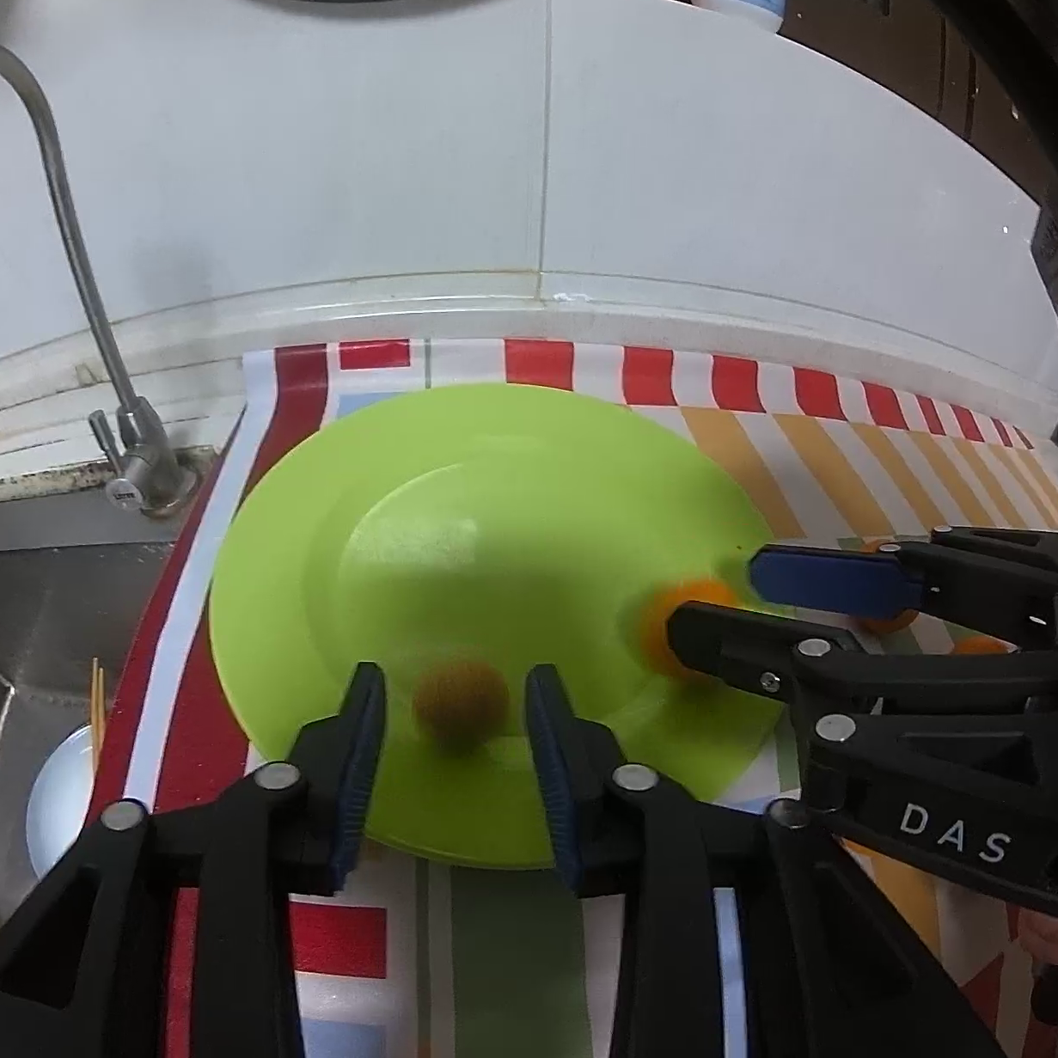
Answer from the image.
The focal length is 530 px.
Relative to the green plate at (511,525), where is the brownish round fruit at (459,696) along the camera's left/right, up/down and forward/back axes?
left 0.9 inches, then down 2.1 inches, then back 2.6 inches
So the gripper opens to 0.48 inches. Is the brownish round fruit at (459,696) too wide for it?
yes
